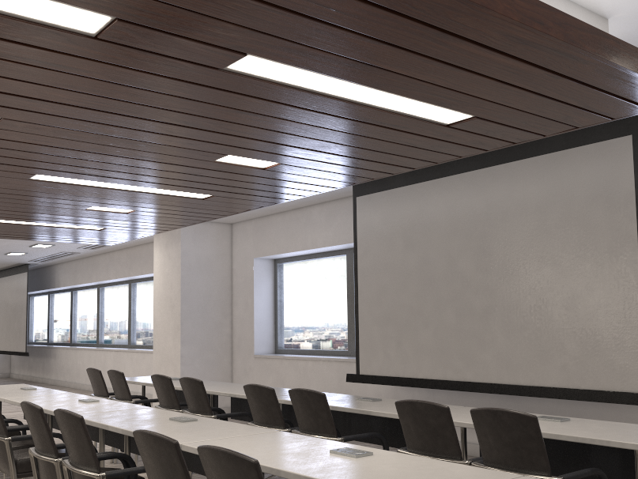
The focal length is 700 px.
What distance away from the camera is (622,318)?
17.1 ft

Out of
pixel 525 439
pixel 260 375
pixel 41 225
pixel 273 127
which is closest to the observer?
pixel 525 439

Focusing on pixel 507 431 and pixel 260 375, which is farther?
pixel 260 375

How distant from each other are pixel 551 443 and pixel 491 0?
2.64 metres

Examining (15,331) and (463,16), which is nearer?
(463,16)

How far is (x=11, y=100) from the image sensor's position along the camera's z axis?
11.5ft

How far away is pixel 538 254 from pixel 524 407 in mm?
1639

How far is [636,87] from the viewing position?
11.2ft

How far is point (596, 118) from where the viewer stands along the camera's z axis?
394cm

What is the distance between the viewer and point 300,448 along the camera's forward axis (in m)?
3.12

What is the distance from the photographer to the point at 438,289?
667cm

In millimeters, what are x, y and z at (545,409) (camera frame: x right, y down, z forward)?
(2091, 1570, 6380)

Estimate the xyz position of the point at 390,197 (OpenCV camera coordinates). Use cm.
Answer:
(74, -44, 728)

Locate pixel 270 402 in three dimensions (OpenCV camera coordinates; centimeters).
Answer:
(-33, 110, 471)

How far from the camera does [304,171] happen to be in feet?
17.1

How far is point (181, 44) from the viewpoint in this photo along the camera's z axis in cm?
285

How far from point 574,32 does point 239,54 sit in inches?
54.7

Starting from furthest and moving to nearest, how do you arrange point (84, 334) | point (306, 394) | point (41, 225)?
point (84, 334), point (41, 225), point (306, 394)

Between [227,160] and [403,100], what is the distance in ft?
5.43

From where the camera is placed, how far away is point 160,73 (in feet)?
10.4

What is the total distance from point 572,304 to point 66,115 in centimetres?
399

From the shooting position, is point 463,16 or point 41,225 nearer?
point 463,16

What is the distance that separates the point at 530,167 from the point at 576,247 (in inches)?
32.3
